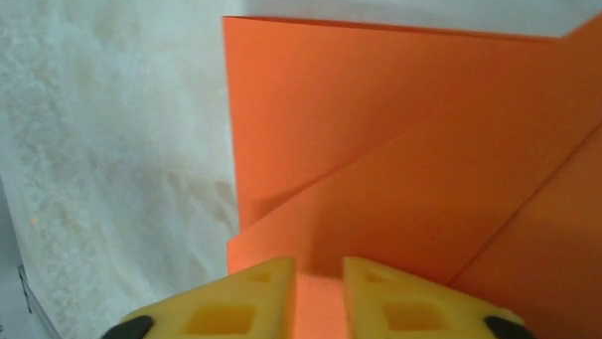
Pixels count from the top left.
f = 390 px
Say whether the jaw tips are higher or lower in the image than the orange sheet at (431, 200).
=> Lower
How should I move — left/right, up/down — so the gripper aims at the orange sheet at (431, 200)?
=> Right 20 millimeters, up 29 millimeters
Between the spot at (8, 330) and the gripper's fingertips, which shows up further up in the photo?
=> The gripper's fingertips
